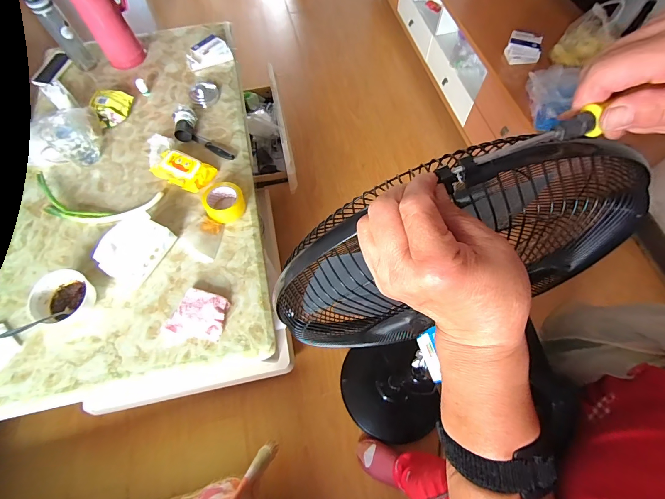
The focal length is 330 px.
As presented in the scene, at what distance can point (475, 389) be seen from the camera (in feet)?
0.70

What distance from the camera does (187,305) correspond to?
781 millimetres

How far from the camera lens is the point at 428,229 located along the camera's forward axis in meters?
0.18

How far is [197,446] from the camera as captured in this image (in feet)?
3.76

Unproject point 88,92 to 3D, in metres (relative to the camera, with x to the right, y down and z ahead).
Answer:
(-0.859, -0.552, 1.157)

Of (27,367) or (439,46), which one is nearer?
(27,367)

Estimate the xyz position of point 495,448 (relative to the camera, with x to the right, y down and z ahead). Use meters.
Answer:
(0.103, 0.126, 0.209)

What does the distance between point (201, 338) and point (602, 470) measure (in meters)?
0.74

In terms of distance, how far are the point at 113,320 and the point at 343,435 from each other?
2.508 feet

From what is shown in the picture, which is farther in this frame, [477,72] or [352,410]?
[477,72]

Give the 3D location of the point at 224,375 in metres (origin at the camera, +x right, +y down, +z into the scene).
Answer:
(-0.343, 0.400, 1.049)

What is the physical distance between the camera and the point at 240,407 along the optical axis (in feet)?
3.60

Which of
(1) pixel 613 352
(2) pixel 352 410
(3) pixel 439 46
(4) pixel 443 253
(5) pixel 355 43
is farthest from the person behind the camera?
(5) pixel 355 43

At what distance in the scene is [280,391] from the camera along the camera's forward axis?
1109mm

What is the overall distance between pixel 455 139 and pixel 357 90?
0.58 metres

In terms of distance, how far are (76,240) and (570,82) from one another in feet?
4.92

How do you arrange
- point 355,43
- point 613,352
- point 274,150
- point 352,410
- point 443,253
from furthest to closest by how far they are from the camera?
point 355,43 → point 274,150 → point 352,410 → point 613,352 → point 443,253

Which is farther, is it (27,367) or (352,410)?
(352,410)

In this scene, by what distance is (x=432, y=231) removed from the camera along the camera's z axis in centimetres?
18.3

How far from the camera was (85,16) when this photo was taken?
1021mm

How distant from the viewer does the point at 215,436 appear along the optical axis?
1.13 metres

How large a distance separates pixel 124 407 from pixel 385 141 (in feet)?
4.80

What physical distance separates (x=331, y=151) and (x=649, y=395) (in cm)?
148.8
